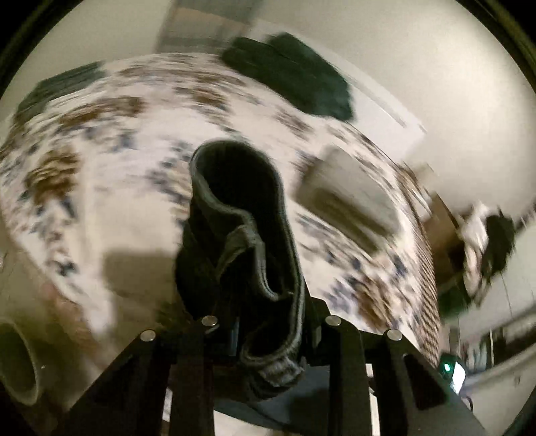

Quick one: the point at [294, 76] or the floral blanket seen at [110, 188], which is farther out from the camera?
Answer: the point at [294, 76]
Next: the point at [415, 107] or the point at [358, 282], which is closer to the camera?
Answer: the point at [358, 282]
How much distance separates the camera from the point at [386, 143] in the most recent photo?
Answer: around 1.605 m
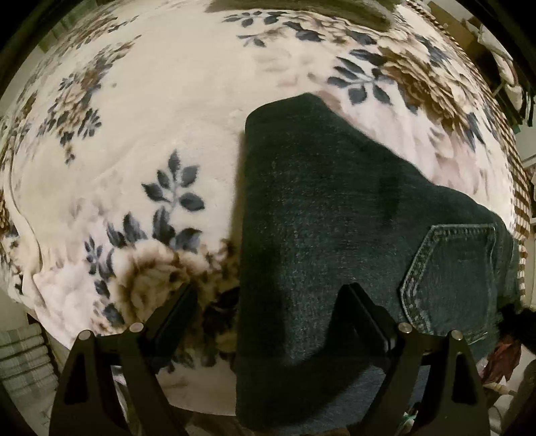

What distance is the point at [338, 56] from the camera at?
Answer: around 0.198 m
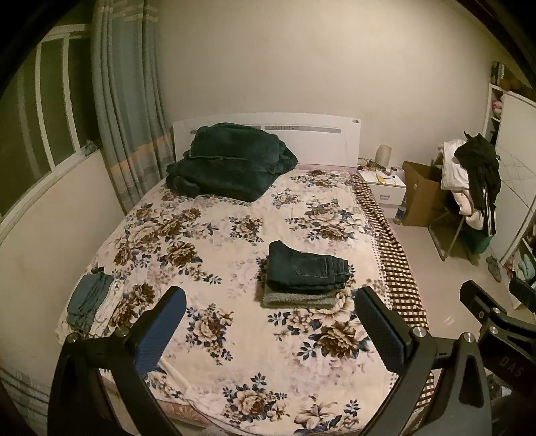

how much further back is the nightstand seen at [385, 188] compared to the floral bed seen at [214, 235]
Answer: around 0.644 m
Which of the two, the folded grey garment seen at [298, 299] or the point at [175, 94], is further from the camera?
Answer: the point at [175, 94]
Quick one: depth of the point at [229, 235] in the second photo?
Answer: around 0.182 m
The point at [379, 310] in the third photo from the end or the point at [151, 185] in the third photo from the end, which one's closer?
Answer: the point at [151, 185] in the third photo from the end
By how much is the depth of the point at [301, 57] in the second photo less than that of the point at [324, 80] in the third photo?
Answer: 1.312 m
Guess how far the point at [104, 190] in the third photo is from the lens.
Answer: around 1.157 m
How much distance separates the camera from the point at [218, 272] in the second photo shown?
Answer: around 0.180 m
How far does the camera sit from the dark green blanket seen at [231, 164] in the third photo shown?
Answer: around 1.386 m
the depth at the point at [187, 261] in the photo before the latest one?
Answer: around 0.179 m
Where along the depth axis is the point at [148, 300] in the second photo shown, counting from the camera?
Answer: around 0.174 m
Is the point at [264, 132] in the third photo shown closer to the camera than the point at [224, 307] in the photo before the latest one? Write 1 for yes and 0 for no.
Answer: 0
